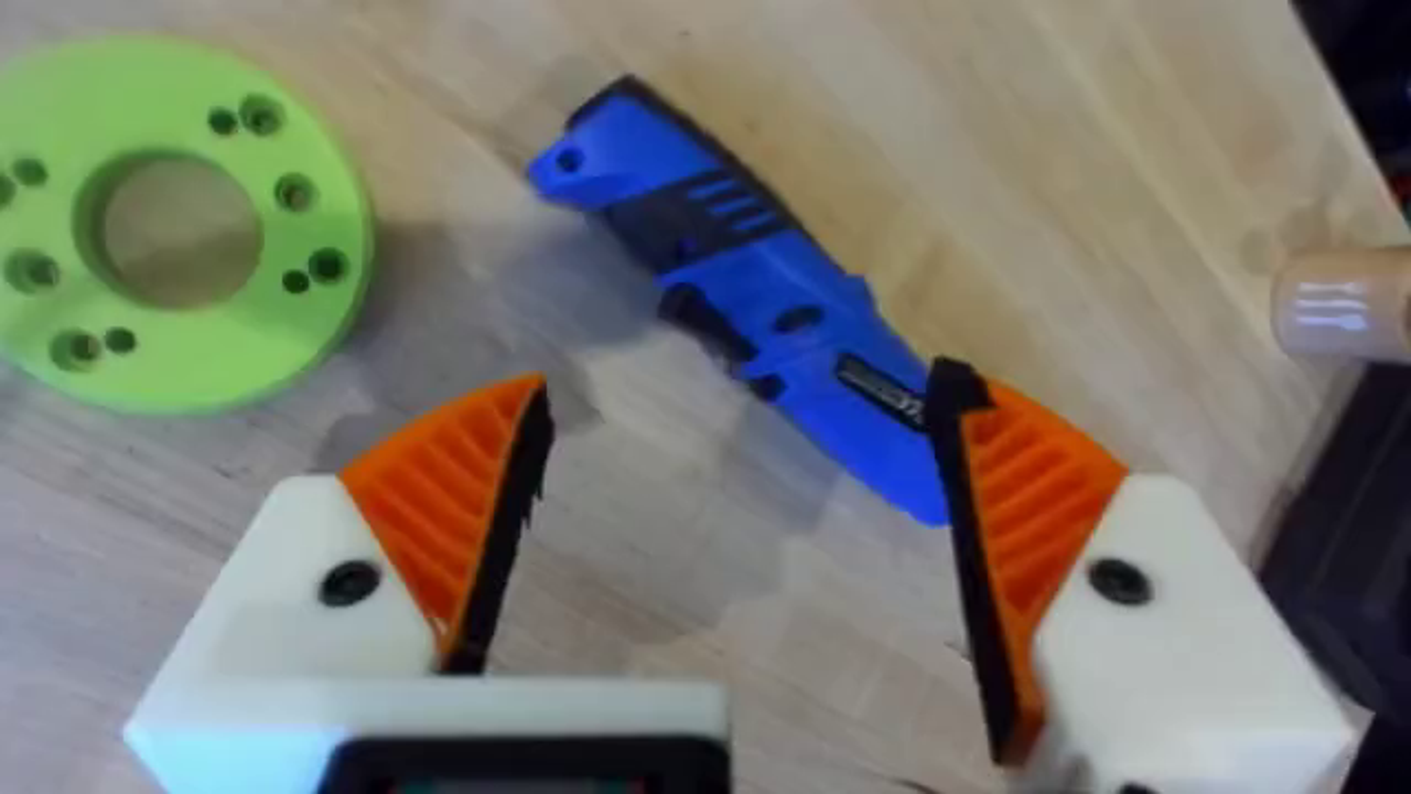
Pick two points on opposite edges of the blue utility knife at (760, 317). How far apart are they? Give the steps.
Real size ≈ 4.7 cm
Edge pixels: (724, 356), (824, 251)
Apparent size = √((824 - 724)² + (356 - 251)²) = 145 px
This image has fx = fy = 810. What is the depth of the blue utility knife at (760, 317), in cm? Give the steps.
Depth = focal length · real size / apparent size = 810 · 4.7 / 145 = 26.3 cm
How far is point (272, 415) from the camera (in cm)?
22.6
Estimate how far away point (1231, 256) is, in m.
0.415
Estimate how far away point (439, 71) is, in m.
0.236
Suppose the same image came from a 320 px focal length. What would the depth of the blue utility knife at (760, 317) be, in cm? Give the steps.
Depth = focal length · real size / apparent size = 320 · 4.7 / 145 = 10.4 cm
